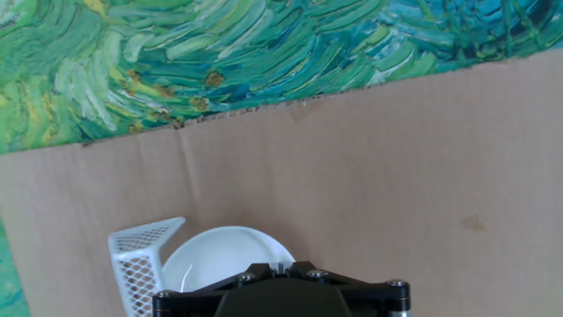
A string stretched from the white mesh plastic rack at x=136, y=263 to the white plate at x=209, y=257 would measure 0.051 m.
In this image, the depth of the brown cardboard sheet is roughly 0.278 m.
